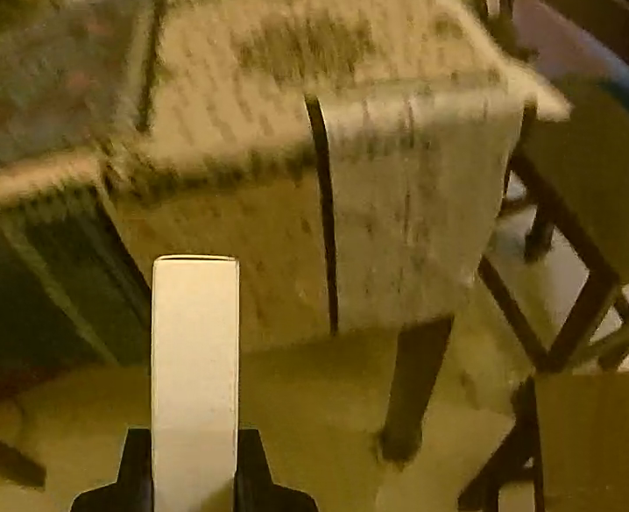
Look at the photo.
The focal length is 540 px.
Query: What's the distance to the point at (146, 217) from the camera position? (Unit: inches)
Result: The range from the camera to the point at (146, 217) is 12 inches.
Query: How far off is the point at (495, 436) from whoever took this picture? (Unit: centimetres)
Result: The point at (495, 436) is at a depth of 86 centimetres.
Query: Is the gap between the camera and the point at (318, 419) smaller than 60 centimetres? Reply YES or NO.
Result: NO.
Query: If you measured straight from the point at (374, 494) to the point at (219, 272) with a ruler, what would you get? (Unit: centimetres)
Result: The Euclidean distance from the point at (374, 494) to the point at (219, 272) measures 81 centimetres.
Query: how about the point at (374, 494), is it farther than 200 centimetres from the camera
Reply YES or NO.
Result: NO.
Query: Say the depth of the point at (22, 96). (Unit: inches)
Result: The point at (22, 96) sits 14 inches from the camera.
